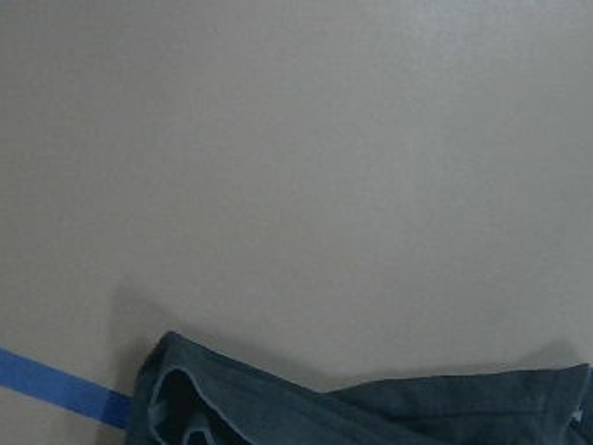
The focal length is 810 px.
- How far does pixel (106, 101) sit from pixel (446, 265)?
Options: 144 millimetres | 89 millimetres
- 144 millimetres
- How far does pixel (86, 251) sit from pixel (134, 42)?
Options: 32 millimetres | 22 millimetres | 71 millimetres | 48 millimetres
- 71 millimetres
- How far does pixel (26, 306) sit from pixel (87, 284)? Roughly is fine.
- 19 millimetres
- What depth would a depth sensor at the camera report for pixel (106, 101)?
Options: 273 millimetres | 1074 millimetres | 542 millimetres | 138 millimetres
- 273 millimetres
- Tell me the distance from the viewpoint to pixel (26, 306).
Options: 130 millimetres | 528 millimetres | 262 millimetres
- 262 millimetres
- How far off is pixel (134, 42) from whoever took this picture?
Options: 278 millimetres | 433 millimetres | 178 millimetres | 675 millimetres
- 278 millimetres
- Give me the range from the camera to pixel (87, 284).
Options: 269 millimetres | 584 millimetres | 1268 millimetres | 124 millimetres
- 269 millimetres
